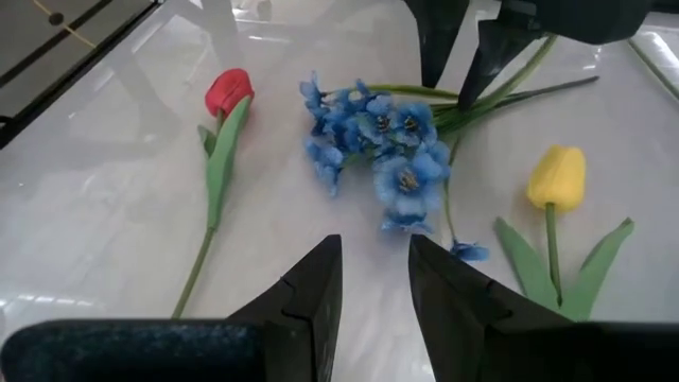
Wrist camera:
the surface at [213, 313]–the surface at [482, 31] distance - 24.5 cm
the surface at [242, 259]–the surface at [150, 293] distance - 5.6 cm
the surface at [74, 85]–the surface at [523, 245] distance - 40.8 cm
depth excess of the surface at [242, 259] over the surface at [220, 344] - 18.3 cm
